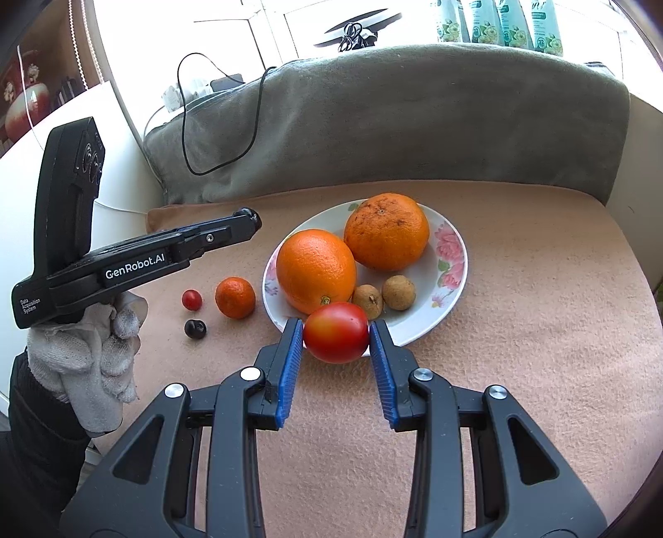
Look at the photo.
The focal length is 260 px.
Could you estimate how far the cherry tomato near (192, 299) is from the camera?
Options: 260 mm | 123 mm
260 mm
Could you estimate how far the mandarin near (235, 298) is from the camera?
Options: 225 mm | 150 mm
225 mm
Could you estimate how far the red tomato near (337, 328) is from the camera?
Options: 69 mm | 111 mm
111 mm
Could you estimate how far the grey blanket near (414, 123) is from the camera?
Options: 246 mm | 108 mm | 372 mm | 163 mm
246 mm
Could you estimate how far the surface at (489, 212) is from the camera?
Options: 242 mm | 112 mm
242 mm
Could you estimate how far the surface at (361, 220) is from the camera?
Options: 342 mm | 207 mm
207 mm
